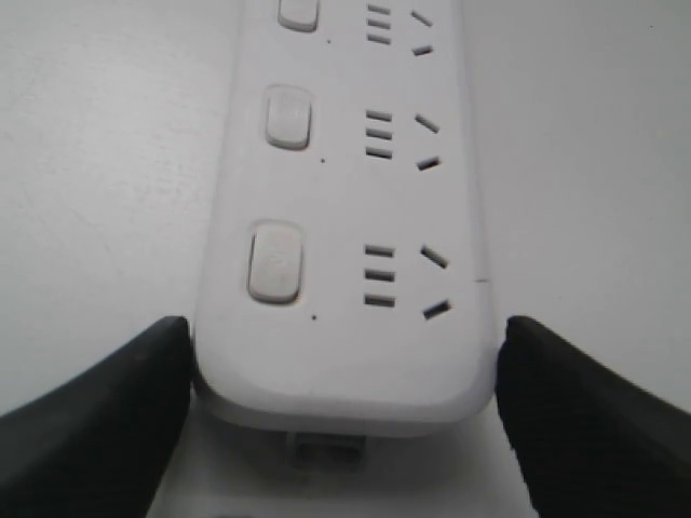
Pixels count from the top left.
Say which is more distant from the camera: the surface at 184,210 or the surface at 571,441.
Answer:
The surface at 184,210
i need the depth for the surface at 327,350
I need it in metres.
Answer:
About 0.116 m
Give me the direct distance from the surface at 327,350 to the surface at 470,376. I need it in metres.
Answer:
About 0.033 m
